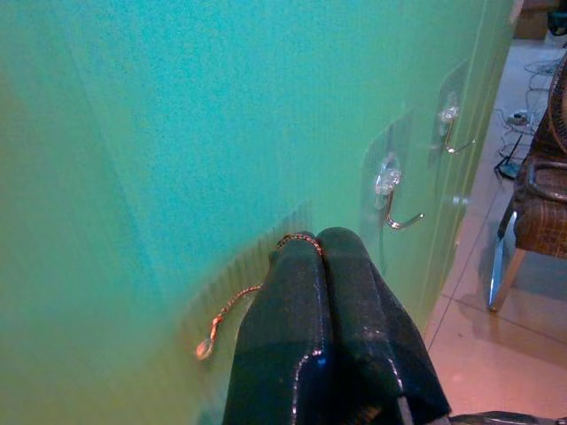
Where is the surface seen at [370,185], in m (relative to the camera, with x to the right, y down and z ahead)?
(0.040, -0.013, 0.173)

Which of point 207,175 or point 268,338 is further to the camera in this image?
point 207,175

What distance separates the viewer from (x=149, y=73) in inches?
2.79

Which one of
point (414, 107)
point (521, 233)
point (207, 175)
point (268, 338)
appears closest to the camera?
point (268, 338)

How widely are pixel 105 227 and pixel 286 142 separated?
0.06 metres

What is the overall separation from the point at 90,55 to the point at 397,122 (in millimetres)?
151

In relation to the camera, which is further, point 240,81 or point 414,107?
point 414,107

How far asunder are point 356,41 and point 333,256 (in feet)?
0.28

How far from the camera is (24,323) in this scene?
6.7cm

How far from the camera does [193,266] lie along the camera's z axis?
0.09 metres

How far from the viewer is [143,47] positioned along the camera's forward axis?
0.225 feet

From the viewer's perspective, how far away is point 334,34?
115 millimetres

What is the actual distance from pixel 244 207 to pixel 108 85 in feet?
0.15

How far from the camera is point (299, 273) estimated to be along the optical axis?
0.240 ft

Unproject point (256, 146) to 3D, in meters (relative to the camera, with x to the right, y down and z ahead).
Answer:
(-0.008, -0.018, 0.098)

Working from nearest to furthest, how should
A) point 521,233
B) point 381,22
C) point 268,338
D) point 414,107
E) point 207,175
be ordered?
point 268,338 < point 207,175 < point 381,22 < point 414,107 < point 521,233

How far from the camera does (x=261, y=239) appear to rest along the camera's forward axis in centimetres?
11.0

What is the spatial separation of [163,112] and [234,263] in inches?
1.87

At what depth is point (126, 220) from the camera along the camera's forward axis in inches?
2.99

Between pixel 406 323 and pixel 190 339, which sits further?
pixel 190 339

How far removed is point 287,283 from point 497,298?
3.439ft

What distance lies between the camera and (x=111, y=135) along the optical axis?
69mm

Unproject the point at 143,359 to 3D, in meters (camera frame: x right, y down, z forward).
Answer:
(-0.036, 0.037, 0.091)
